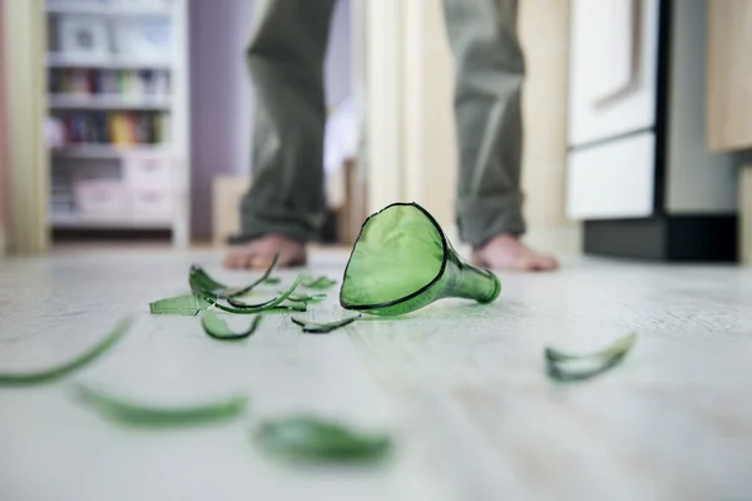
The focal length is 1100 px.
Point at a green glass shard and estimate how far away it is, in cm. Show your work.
Location: (159, 413)
Edge pixels: (78, 396), (240, 413)
Size in the image = sqrt((240 - 78)**2 + (413 - 396)**2) = 163 px
Physical size ~ 7.4 cm
Distance from the camera = focal length * physical size / size in the image = 1100 * 7.4 / 163 = 49.9 cm
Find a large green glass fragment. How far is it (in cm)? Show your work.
Location: (409, 266)
Edge pixels: (350, 258), (495, 276)
Size in the image = sqrt((495 - 350)**2 + (276 - 258)**2) = 146 px
Physical size ~ 8.8 cm
Distance from the camera = focal length * physical size / size in the image = 1100 * 8.8 / 146 = 66.3 cm
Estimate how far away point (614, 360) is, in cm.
56.4
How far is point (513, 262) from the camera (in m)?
0.97
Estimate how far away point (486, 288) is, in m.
0.71
